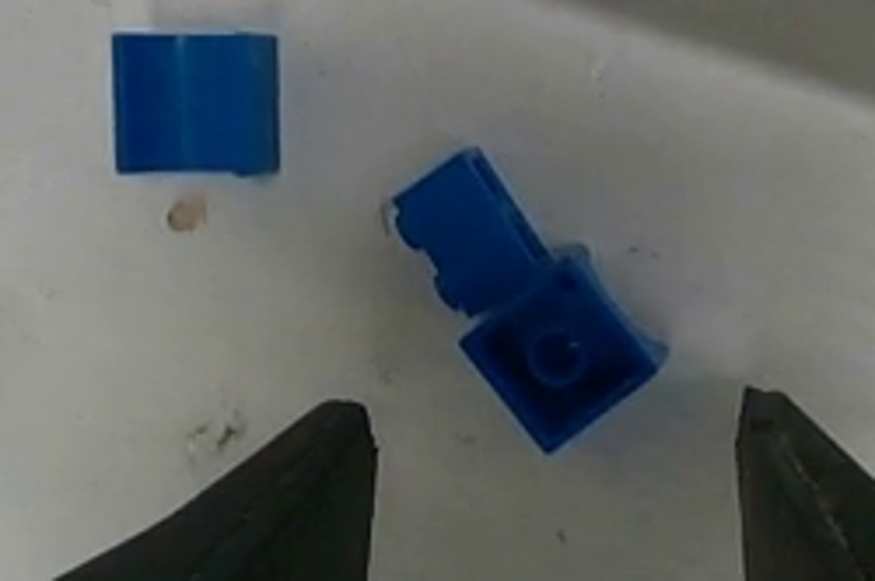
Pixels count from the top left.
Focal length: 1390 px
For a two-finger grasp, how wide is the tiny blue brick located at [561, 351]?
0.6 in

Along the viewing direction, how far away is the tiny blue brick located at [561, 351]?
5.9 in

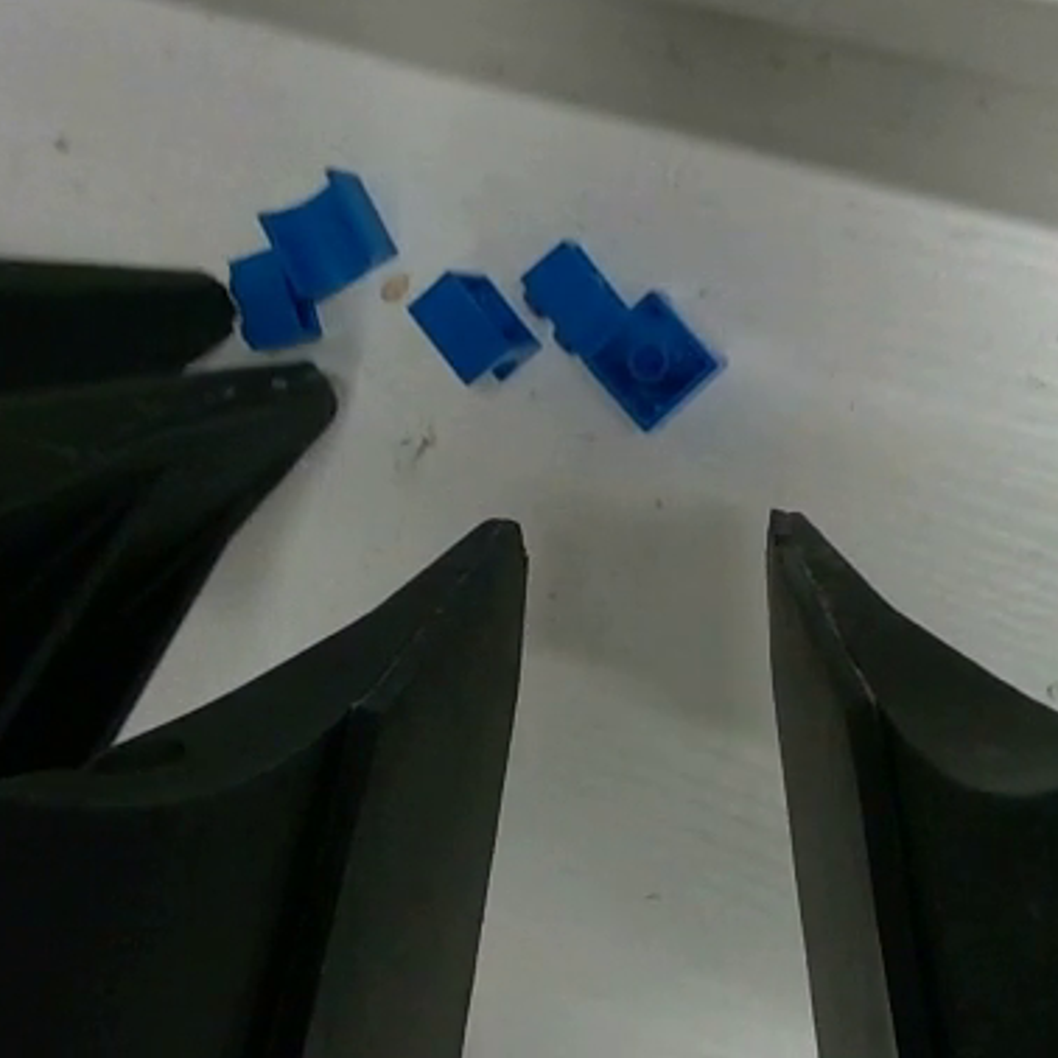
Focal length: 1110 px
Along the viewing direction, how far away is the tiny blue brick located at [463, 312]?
6.7 in

